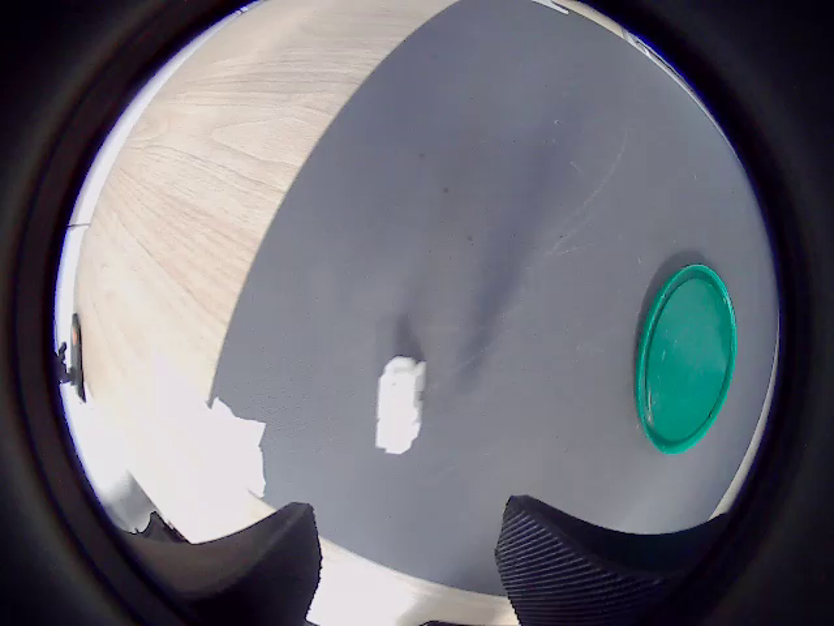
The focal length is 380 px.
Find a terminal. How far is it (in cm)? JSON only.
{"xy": [400, 406], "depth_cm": 12.5}
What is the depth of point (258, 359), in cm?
13.4
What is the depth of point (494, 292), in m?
0.12
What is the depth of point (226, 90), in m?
0.13
